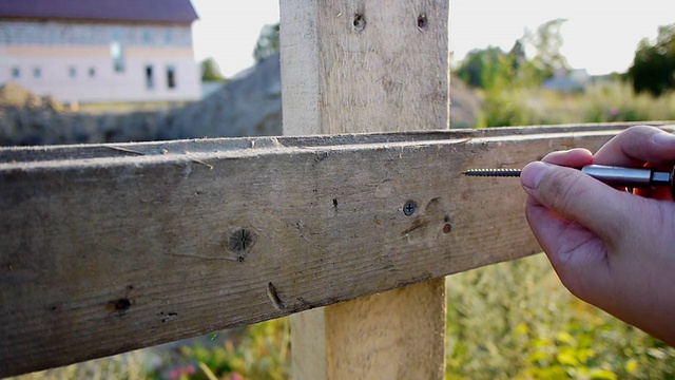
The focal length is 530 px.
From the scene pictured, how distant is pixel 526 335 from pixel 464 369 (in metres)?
0.40

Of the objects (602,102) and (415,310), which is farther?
(602,102)

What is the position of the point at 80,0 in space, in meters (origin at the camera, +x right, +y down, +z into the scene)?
(-1.07, -0.79, 2.19)

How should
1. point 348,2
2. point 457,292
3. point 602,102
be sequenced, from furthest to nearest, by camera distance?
point 602,102
point 457,292
point 348,2

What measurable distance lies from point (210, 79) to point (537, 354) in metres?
27.0

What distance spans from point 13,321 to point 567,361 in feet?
6.17

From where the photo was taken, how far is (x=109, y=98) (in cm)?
866

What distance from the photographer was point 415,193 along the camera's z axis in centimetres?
80

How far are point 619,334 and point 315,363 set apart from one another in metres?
1.89

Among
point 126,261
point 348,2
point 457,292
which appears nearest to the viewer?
point 126,261

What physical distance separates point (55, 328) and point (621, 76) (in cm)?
2306

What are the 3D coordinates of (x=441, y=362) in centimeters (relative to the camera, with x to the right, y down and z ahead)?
(21, 34, 105)

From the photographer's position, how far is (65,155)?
593mm

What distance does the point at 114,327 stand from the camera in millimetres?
594

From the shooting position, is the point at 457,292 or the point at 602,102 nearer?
the point at 457,292

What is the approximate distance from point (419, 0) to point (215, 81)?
25.6 meters

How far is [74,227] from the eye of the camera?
549mm

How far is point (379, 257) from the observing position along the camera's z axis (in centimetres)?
78

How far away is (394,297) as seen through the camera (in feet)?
3.21

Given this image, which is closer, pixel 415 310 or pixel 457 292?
pixel 415 310

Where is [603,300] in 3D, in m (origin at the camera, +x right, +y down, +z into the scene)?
(0.36, 0.15, 0.71)

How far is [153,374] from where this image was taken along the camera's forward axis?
3592 mm

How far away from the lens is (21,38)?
1.87m
